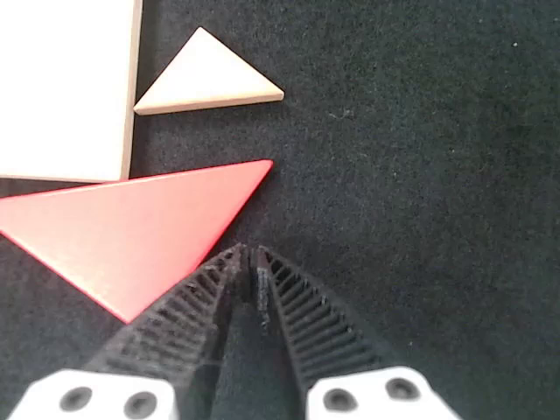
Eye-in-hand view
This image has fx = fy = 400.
(1) Camera-to-point at 265,299 range? Give it in m. Number only.
Solution: 0.11
(2) What is the true 3D distance from the point at 301,104 to the point at 439,239? Give it in m. Number only.
Solution: 0.07
(3) What's the distance from my viewpoint to the point at 131,367? Give it in m. Number only.
Solution: 0.08
(4) depth of the point at 301,104
Give it in m. Number only.
Solution: 0.14
(5) distance from camera to the point at 143,202? Give it in m. Number only.
Solution: 0.12
(6) At what distance from the camera does the point at 324,283 appear? Give it in m. Number only.
Solution: 0.14
